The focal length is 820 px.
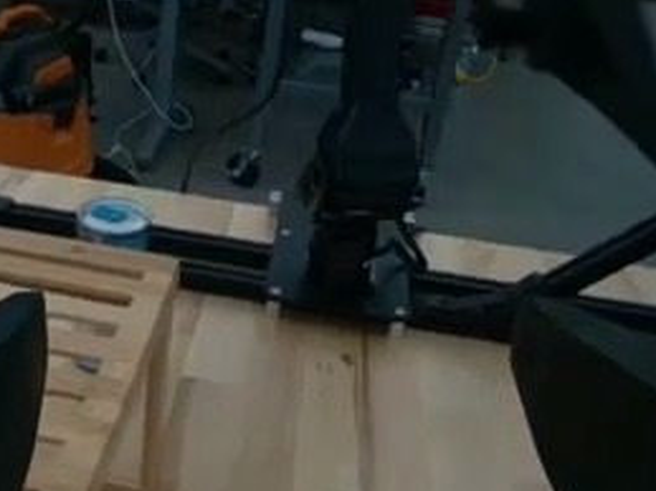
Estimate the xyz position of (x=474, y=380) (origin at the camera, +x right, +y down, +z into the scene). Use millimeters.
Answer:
(114, 107, 683)

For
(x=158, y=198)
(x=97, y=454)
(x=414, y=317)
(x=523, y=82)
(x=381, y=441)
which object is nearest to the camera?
(x=97, y=454)

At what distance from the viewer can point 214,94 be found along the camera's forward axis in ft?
11.451

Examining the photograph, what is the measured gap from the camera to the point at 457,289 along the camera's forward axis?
2.522ft

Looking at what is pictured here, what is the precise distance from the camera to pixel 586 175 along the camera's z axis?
345.4 cm

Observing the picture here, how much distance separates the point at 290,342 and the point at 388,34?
0.853 ft

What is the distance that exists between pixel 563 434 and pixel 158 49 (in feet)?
10.436

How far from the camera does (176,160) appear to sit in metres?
2.896

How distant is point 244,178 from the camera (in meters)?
2.829

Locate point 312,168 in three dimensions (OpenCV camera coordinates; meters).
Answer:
(-0.015, -0.065, 0.686)

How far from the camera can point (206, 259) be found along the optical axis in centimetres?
76.2

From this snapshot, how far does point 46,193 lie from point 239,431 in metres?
0.393

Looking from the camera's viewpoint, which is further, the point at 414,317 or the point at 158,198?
the point at 158,198

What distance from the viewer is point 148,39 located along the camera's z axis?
3.434 m

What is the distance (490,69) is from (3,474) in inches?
184.94

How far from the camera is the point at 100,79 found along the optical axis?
11.441 ft

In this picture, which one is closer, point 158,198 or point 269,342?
point 269,342

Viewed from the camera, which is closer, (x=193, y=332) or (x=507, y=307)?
(x=193, y=332)

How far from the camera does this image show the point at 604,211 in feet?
10.381

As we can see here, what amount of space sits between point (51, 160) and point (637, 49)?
2.122 meters

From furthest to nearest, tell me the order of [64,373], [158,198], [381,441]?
[158,198] → [381,441] → [64,373]

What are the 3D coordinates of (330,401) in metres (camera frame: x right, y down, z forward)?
(-0.001, 0.116, 0.628)

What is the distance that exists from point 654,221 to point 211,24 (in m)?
3.146
